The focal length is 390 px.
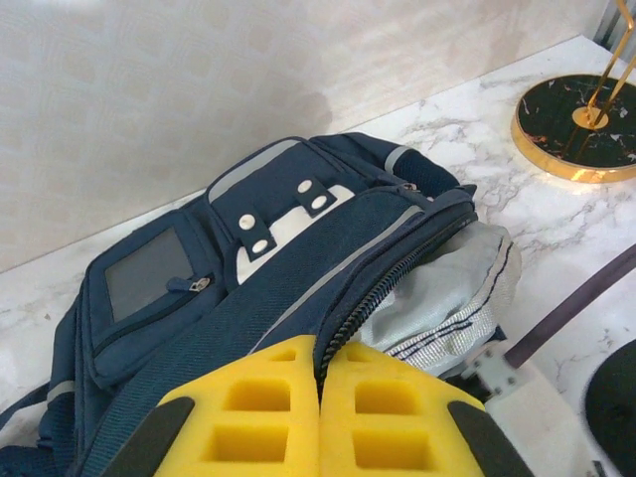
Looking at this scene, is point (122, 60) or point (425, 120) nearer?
point (122, 60)

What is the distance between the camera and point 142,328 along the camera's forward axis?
1.125 ft

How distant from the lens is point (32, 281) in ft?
1.523

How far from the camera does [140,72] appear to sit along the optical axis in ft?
1.159

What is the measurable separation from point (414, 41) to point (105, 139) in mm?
355

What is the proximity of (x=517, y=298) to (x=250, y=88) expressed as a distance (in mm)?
339

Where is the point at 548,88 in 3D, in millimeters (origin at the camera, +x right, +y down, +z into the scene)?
(279, -179, 465)

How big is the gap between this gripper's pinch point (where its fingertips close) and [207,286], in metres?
0.282

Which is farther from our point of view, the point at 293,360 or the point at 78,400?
the point at 78,400

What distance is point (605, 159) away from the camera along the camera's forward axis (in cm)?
40.1

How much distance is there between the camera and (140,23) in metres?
0.321

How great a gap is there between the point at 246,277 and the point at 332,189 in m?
0.115

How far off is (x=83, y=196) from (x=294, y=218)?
0.846ft

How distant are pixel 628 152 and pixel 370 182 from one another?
0.278 meters

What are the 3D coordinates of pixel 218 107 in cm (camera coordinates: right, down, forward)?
(-10.6, -13.8, 41.5)

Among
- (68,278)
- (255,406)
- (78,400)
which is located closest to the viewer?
(255,406)

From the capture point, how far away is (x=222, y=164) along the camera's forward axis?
480 millimetres

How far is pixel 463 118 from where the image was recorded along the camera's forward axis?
489 millimetres

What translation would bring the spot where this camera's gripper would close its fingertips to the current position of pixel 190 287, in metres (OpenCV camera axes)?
(-0.116, 0.017, 0.260)

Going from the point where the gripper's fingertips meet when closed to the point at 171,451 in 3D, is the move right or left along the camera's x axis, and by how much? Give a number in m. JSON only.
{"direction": "left", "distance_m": 0.020}

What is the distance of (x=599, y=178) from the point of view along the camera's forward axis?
40.2 centimetres

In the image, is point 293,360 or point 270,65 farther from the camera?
point 270,65

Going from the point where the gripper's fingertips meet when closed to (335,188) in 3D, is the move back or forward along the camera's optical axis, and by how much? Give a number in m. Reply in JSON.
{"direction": "forward", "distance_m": 0.274}

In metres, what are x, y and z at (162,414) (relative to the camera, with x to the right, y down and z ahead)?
(-0.024, 0.028, 0.060)

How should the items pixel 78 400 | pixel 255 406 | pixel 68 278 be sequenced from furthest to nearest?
pixel 68 278 → pixel 78 400 → pixel 255 406

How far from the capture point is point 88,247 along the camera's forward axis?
47.8 centimetres

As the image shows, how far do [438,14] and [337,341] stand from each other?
0.457m
